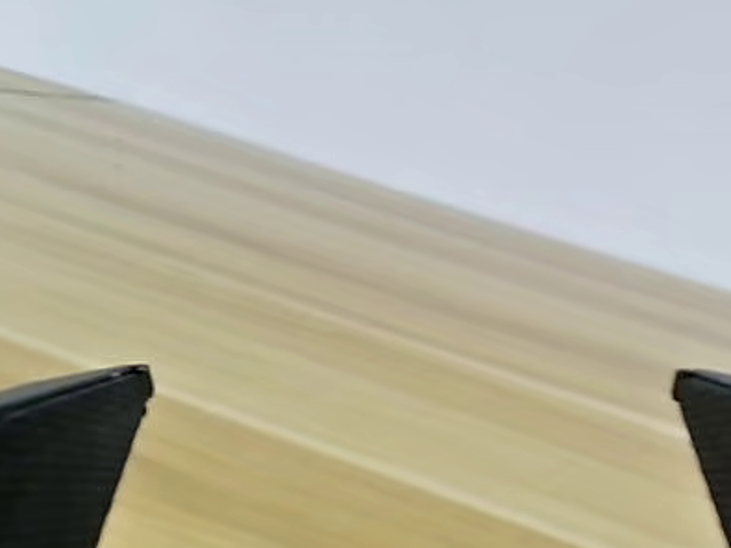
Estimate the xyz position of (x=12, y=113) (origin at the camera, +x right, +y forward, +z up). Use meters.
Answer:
(-0.321, 0.550, 0.145)

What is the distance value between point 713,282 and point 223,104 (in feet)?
1.764

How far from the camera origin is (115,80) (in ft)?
2.101

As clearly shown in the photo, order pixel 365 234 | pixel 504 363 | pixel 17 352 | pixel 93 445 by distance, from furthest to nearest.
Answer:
pixel 365 234, pixel 504 363, pixel 17 352, pixel 93 445

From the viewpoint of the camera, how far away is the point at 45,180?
41.1cm

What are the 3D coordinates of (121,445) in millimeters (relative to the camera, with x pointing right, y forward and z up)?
(-39, 92, -28)

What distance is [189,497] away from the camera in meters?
0.179

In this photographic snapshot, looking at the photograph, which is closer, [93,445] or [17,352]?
[93,445]

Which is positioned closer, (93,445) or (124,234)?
(93,445)

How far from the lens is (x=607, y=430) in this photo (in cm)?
27.6

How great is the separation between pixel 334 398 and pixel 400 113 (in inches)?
15.76

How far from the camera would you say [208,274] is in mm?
335

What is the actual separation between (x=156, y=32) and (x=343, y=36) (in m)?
0.198

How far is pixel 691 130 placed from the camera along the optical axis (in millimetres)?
513

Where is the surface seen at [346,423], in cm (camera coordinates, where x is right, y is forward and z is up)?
(-0.8, 23.6, -6.4)

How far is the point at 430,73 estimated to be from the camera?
56.3 centimetres

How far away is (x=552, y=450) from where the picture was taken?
0.814ft

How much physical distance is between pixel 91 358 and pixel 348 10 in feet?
1.459

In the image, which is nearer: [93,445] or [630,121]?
[93,445]

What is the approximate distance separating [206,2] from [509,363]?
1.591 ft

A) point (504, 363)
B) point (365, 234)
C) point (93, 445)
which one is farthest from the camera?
point (365, 234)

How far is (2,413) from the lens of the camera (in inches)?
2.60

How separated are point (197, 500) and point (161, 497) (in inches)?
0.42
